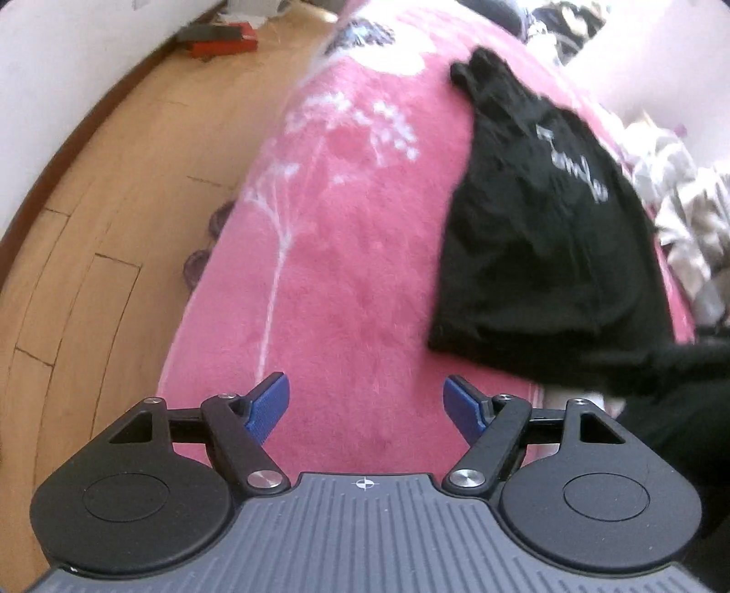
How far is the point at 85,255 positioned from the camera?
1.830 feet

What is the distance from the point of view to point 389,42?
36.7cm

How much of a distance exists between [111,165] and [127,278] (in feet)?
1.131

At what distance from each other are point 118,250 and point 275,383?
713 mm

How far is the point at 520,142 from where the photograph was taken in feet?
1.147

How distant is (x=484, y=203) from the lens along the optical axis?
0.273 meters

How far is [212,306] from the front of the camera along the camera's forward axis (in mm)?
201

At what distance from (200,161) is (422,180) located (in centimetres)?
71.0

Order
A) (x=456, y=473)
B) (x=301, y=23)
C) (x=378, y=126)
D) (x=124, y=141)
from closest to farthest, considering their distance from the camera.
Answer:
(x=456, y=473)
(x=378, y=126)
(x=124, y=141)
(x=301, y=23)

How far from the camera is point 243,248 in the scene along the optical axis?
220mm

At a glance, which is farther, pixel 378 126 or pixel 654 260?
pixel 654 260

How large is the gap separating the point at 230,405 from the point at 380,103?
31.0 centimetres

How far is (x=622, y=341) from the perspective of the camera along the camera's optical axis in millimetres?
315

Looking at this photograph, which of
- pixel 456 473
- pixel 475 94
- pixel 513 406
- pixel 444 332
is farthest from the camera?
pixel 475 94

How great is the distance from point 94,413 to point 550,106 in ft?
3.475

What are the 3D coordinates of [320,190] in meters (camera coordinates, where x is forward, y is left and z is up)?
(0.236, 0.034, 0.079)

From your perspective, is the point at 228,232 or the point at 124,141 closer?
the point at 228,232

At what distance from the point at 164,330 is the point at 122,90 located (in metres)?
0.783

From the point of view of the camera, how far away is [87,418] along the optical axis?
0.462 meters

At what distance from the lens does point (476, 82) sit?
0.383 metres

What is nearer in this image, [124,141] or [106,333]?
[106,333]

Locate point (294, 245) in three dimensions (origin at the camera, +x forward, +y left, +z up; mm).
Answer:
(216, 47, 35)

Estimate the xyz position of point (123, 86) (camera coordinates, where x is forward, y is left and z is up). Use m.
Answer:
(0.679, 0.745, 0.646)
